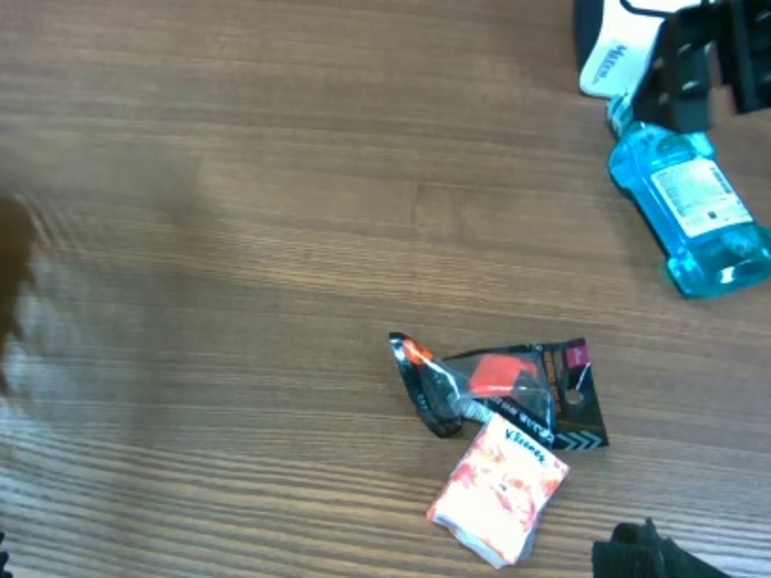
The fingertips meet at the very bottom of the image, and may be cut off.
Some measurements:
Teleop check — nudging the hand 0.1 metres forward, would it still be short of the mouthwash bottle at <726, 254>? Yes
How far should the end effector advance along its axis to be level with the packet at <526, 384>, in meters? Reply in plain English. 0.262 metres in the pointing direction.
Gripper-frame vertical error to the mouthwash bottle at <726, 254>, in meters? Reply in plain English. Move the gripper 0.055 metres down.
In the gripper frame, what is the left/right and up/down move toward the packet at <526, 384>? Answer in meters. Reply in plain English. The gripper should go 0.142 metres right and 0.120 metres down.
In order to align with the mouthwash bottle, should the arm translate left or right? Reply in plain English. Hmm, right.
